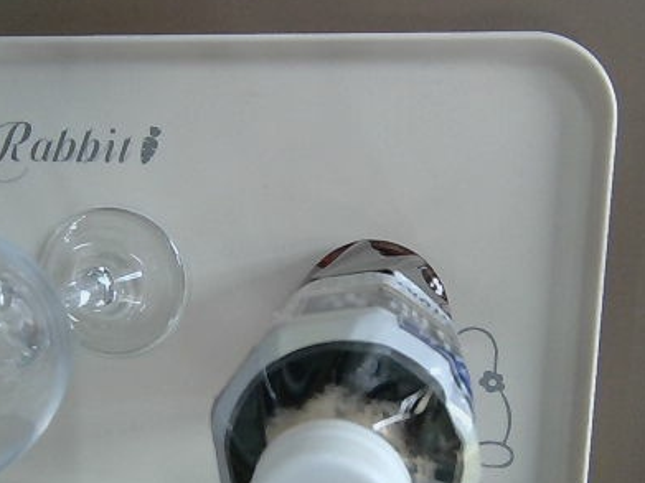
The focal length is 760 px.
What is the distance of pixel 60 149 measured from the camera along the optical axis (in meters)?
0.344

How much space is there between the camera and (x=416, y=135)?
0.330m

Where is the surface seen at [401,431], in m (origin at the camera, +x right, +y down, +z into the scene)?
(0.016, 0.039, 0.157)

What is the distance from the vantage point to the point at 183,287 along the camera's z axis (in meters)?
0.343

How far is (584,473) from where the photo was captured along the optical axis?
1.079 feet

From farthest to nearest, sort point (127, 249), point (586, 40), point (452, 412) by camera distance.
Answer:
point (127, 249) > point (586, 40) > point (452, 412)

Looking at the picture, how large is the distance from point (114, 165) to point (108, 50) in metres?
0.050

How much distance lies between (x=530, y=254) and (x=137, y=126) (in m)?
0.180

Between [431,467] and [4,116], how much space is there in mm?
271

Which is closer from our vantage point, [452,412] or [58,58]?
[452,412]

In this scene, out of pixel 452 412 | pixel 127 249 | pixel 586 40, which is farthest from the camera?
pixel 127 249

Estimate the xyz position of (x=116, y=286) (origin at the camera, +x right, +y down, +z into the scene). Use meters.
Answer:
(-0.094, 0.020, 0.343)

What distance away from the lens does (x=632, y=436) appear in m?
0.334

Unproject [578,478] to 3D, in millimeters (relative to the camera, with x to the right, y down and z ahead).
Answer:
(111, 103, 331)

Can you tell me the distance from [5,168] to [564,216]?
24.9cm

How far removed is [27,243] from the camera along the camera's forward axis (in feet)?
1.148

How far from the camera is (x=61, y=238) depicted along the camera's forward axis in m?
0.346

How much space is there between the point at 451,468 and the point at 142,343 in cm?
21.5

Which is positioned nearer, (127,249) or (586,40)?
(586,40)

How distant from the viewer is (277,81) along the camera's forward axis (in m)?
0.333

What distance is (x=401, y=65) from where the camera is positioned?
1.074ft

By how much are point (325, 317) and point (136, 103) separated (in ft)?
0.633
